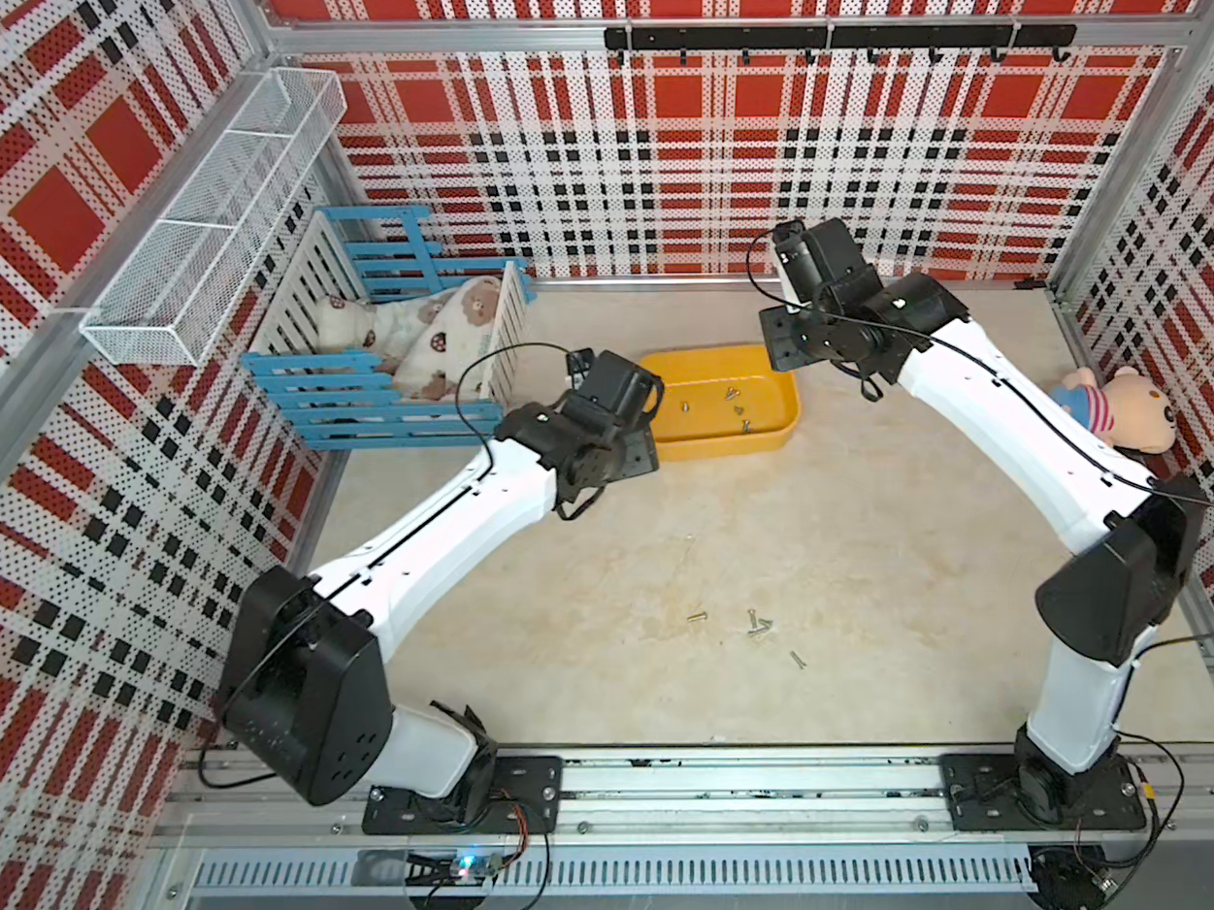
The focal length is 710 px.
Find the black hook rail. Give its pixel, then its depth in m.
(998, 37), 0.905 m
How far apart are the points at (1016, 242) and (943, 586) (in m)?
0.624
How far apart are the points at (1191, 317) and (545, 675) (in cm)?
95.8
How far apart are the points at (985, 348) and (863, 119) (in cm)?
61.0
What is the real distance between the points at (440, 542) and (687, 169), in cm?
77.8
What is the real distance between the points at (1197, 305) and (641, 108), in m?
0.808
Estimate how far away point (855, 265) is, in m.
0.613
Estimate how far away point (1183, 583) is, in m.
0.492
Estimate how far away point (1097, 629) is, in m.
0.490
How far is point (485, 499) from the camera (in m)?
0.522
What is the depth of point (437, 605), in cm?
49.4
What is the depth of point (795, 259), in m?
0.627
